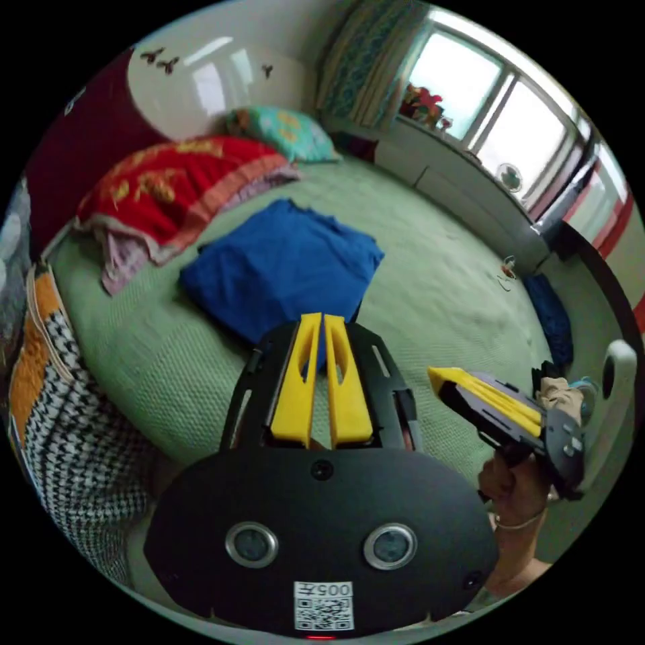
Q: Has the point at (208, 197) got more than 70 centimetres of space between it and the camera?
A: No.
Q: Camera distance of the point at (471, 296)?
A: 53.5 centimetres.
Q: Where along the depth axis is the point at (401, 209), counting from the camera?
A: 73.6 centimetres.
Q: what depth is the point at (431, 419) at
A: 28.3 centimetres.
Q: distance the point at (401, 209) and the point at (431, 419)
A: 86.1 centimetres.
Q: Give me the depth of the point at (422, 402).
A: 29.4 centimetres.
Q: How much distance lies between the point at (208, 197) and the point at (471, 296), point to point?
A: 83.5 centimetres.
